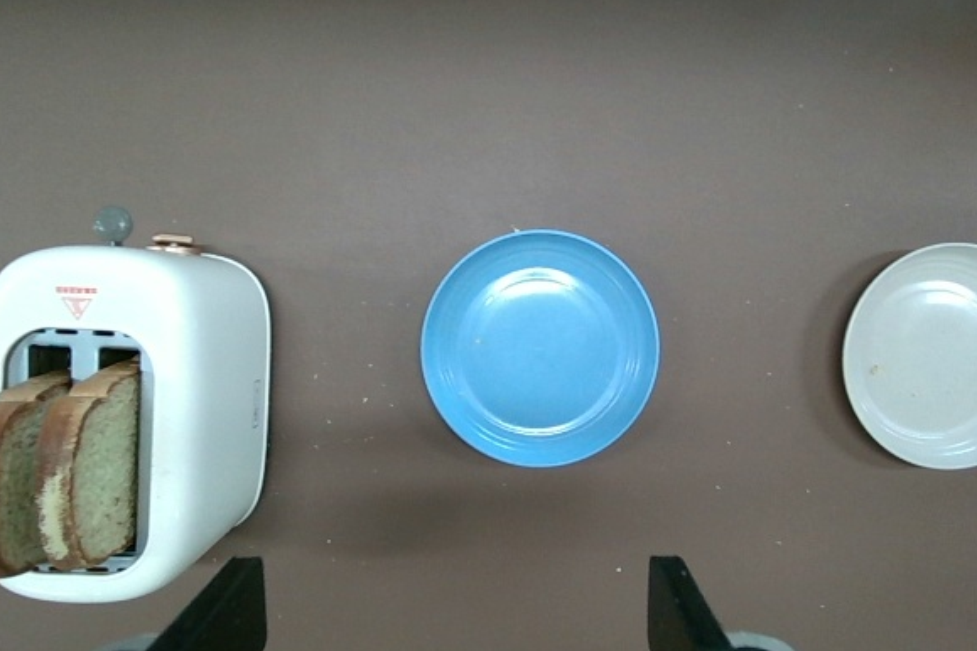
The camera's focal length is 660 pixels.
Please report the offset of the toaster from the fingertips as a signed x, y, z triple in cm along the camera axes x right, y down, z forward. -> (-24.6, -7.1, 22.7)
